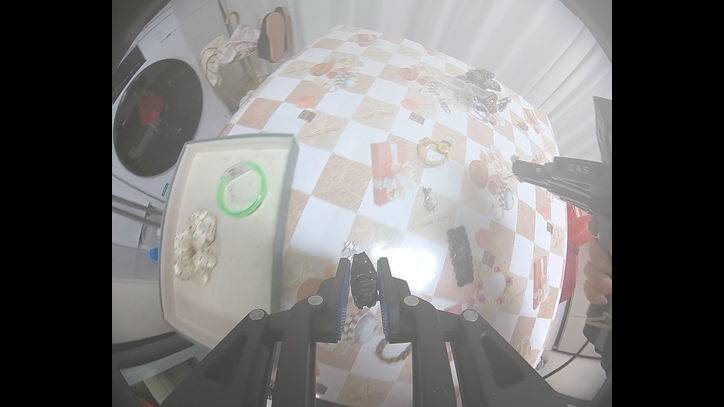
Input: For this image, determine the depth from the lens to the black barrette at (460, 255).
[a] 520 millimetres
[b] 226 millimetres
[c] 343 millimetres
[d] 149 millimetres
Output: b
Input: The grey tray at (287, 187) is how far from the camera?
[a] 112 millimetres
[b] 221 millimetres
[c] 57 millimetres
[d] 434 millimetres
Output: b
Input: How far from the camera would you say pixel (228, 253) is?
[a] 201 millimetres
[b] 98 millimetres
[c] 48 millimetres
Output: a
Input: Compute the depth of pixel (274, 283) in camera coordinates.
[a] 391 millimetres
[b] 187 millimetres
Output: b
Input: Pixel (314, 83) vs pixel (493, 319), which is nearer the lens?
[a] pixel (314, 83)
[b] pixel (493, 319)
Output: b
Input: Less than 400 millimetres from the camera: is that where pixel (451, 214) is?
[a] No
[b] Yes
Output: b
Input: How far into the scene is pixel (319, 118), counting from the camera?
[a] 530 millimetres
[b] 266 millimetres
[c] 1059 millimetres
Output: b
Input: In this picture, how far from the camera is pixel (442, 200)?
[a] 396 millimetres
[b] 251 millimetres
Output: b
